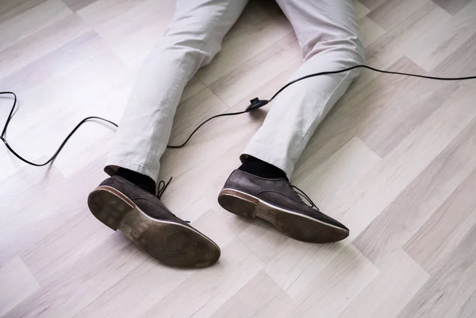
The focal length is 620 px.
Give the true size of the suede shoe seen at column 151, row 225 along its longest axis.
around 27.2 centimetres

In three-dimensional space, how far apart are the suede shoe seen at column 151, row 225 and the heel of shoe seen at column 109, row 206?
around 8.9 centimetres

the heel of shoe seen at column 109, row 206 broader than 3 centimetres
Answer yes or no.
yes

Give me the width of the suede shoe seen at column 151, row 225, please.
around 11.5 centimetres

